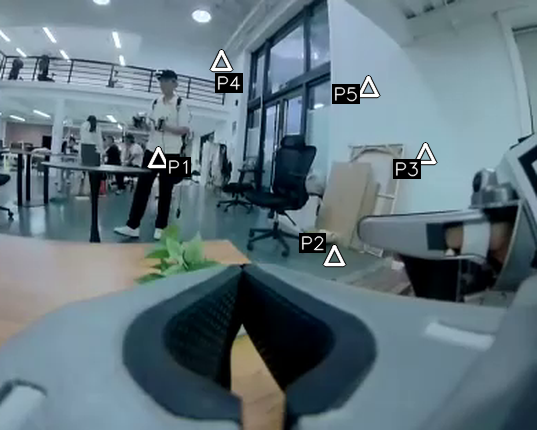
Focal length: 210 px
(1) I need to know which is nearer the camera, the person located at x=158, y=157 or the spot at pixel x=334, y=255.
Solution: the person located at x=158, y=157
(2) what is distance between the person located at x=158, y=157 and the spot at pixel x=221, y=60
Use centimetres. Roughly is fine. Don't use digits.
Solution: six hundred twelve centimetres
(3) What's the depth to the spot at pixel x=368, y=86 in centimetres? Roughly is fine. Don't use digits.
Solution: two hundred twenty-seven centimetres
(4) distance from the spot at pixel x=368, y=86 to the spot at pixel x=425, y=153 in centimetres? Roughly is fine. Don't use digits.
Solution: one hundred fifteen centimetres
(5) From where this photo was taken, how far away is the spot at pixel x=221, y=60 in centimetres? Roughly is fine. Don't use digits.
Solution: five hundred seventy centimetres
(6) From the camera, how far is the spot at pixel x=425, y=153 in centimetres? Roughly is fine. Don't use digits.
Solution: one hundred eighty-nine centimetres
